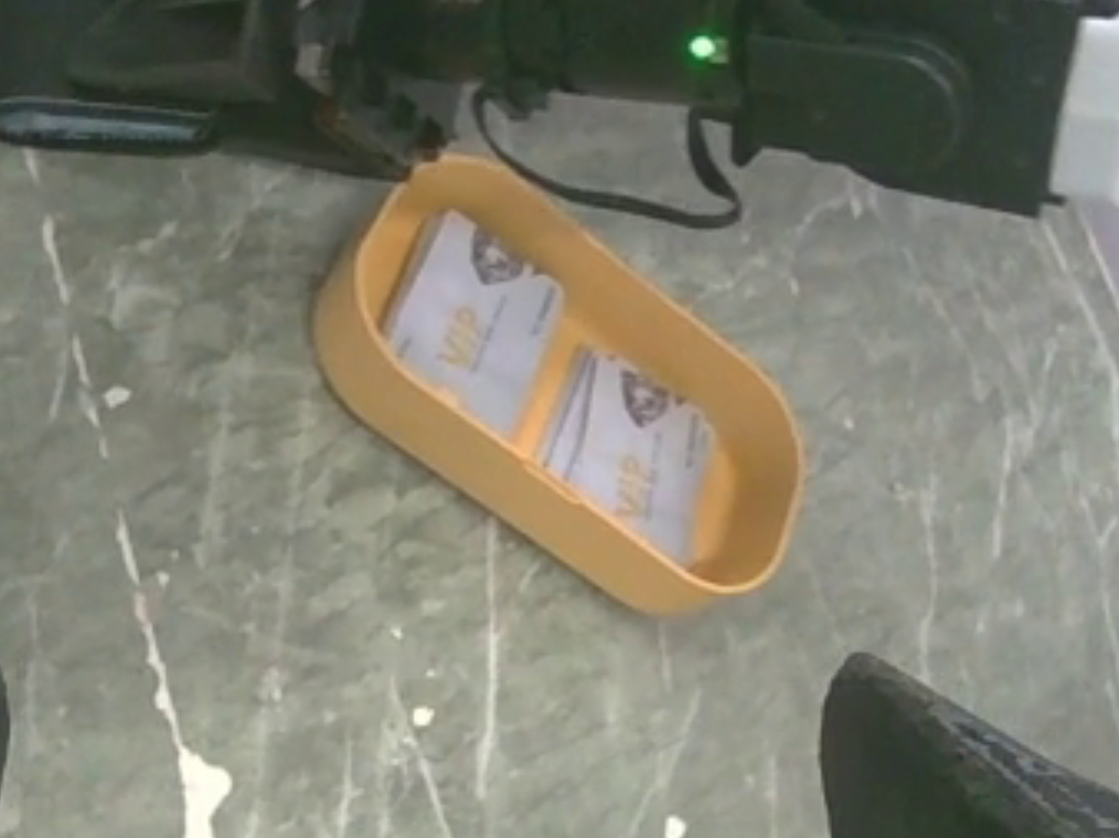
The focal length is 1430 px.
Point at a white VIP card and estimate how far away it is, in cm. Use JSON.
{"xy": [478, 306], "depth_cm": 51.5}
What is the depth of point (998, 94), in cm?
33.0
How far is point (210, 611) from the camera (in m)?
0.444
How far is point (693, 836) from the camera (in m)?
0.514
